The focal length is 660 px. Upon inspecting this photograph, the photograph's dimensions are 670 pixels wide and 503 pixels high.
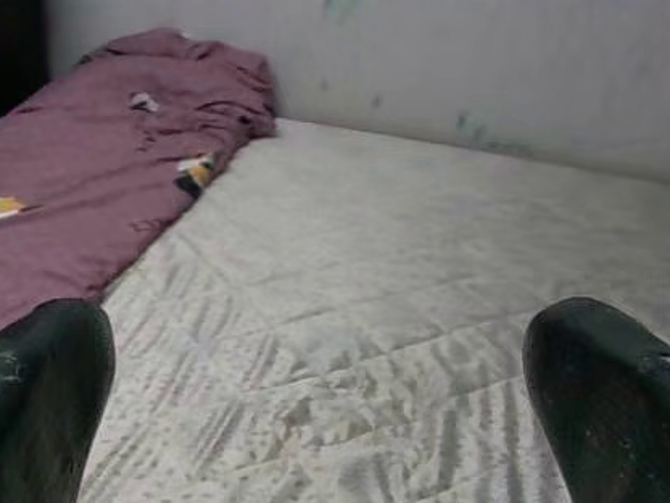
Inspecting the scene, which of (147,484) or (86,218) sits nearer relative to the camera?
(147,484)

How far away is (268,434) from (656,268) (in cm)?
68.9

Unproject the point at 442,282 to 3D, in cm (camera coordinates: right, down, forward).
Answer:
(14.2, 4.4, 89.3)

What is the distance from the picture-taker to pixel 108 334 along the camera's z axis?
3.91 inches

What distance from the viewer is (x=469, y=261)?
953 millimetres

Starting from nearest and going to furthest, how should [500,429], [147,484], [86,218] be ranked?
[147,484] < [500,429] < [86,218]

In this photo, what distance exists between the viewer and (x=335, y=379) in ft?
2.261

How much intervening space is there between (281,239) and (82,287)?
29.9 cm

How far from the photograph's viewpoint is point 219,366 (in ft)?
2.239

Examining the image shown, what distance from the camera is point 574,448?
0.293 ft

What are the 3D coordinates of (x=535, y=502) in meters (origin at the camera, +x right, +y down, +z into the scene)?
(0.176, 0.221, 0.578)

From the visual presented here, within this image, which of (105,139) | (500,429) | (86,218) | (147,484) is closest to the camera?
(147,484)

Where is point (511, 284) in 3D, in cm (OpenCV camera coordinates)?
(23.7, 4.6, 91.2)

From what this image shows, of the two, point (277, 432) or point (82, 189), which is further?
point (82, 189)

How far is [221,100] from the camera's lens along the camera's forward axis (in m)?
1.259

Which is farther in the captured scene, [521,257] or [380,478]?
[521,257]

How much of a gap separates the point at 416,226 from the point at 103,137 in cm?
54.5

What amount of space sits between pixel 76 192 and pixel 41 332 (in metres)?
0.937

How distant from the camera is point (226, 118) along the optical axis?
1230 mm

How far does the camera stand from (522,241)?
3.405ft

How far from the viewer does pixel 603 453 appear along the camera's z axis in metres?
0.082

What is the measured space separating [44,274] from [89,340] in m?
0.733

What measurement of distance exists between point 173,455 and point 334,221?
0.523 meters
